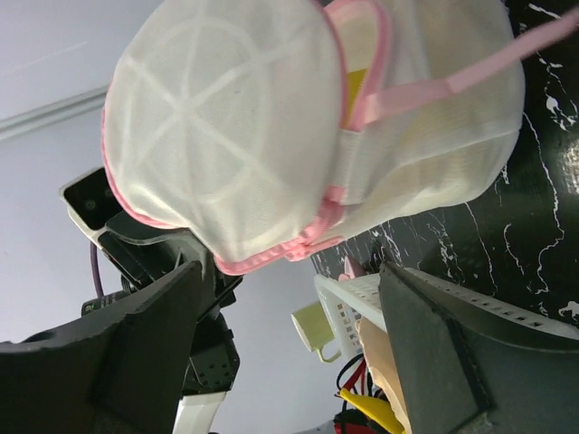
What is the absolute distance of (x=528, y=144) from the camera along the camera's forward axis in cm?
20.3

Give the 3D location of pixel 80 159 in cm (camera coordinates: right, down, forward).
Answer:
(-44.5, -12.8, 73.3)

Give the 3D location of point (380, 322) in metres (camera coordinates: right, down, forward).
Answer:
(0.061, 0.071, 0.248)

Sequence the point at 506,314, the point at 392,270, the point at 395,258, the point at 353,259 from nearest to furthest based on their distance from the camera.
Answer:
the point at 392,270 < the point at 506,314 < the point at 395,258 < the point at 353,259

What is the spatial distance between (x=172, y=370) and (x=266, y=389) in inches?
35.17

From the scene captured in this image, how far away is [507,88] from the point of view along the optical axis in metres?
0.172

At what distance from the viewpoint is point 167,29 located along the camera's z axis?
0.171 m

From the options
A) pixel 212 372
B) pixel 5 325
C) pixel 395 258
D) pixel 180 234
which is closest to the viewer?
pixel 180 234

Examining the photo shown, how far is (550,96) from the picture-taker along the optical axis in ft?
0.593

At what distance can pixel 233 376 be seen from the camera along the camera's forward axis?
37.4 centimetres

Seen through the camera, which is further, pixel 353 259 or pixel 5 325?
pixel 5 325

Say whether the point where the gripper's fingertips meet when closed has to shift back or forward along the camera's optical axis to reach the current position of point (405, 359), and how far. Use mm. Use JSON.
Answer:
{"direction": "back", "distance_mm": 39}

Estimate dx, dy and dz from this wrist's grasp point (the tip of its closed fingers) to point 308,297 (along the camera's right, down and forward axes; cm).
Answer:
(4.2, 17.6, 74.8)

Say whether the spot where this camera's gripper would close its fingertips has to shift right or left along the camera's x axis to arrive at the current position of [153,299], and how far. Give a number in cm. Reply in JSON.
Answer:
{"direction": "left", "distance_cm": 3.7}

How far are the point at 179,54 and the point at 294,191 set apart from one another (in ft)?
0.283

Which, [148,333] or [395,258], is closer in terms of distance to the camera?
[148,333]

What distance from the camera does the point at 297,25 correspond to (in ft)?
0.470

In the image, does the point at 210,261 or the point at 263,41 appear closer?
the point at 263,41

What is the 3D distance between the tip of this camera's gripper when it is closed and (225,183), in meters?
0.047

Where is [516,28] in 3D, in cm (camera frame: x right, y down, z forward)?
(11.6, -10.0, 18.2)

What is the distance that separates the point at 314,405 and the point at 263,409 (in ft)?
0.462

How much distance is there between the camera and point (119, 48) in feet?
1.912

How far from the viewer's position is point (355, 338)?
1.356 feet

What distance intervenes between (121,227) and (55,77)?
490 millimetres

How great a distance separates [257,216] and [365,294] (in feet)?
0.645

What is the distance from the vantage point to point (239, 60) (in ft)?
0.498

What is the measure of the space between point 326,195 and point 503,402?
0.103 meters
